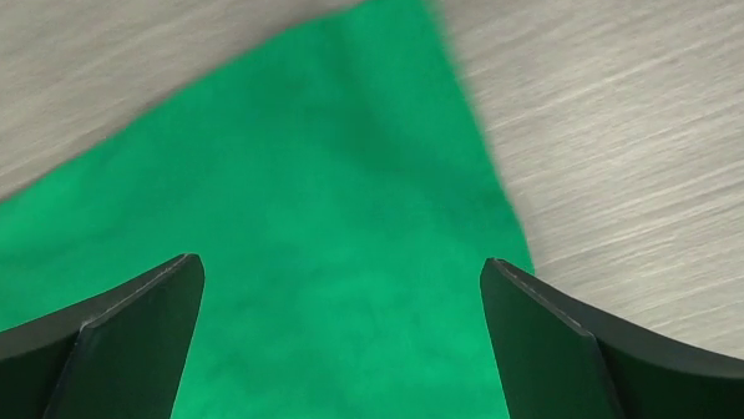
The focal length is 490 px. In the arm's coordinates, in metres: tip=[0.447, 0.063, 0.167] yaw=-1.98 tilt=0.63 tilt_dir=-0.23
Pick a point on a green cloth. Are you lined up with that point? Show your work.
Green cloth: at (322, 167)
Where the gripper would land if it went straight down: (373, 177)
Gap right in the image ≈ -0.031 m
Gap up in the image ≈ 0.005 m
Image right, in the arm's axes = (cos(yaw), sin(yaw)) = (cos(-1.98), sin(-1.98)) = (-0.398, -0.917)
Image up, in the arm's axes = (-sin(yaw), cos(yaw)) = (0.917, -0.398)
Move = gap right × image right + gap up × image up = -0.031 × (-0.398, -0.917) + 0.005 × (0.917, -0.398) = (0.017, 0.026) m
Goal = tip + move = (0.447, 0.063) + (0.017, 0.026) = (0.464, 0.089) m
Length of the move = √(0.017² + 0.026²) = 0.031 m
Lined up (within 0.02 m)? 0.031 ≥ 0.02, so no
